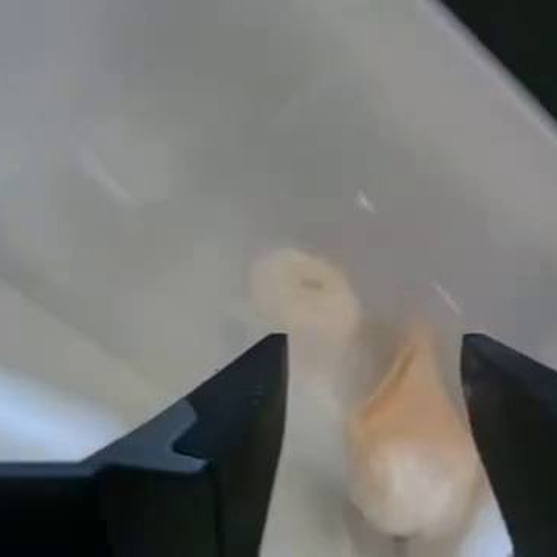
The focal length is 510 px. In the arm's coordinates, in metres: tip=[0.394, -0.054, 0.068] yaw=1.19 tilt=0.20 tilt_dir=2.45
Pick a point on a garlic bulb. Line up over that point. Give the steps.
Garlic bulb: pixel (415, 458)
Spot straight below the gripper: (358, 295)
Gap right in the image ≈ 0.022 m
Gap up in the image ≈ -0.062 m
Image right, in the arm's axes = (cos(yaw), sin(yaw)) = (cos(1.19), sin(1.19)) = (0.372, 0.928)
Image up, in the arm's axes = (-sin(yaw), cos(yaw)) = (-0.928, 0.372)
Move = gap right × image right + gap up × image up = 0.022 × (0.372, 0.928) + (-0.062) × (-0.928, 0.372) = (0.066, -0.003) m
New position = tip + move = (0.394, -0.054) + (0.066, -0.003) = (0.460, -0.057) m
Distance to move = √(0.066² + (-0.003)²) = 0.066 m
Already lined up (within 0.02 m)? 0.066 ≥ 0.02, so no
